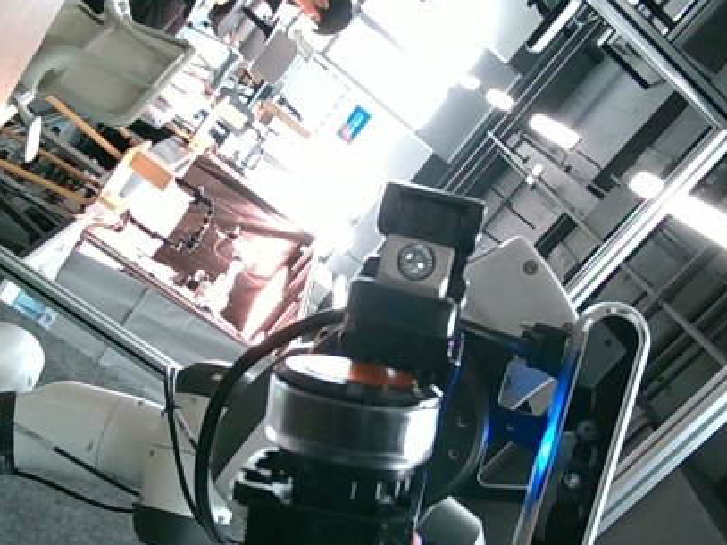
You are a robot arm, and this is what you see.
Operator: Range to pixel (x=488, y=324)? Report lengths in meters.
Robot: 0.257 m.
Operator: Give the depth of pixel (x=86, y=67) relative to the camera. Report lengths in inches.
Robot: 85.6 in.
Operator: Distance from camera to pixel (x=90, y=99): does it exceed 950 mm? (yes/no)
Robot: Yes.
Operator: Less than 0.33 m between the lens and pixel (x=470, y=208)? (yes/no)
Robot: Yes.
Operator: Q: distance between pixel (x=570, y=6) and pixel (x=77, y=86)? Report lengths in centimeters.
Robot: 152.2 cm.
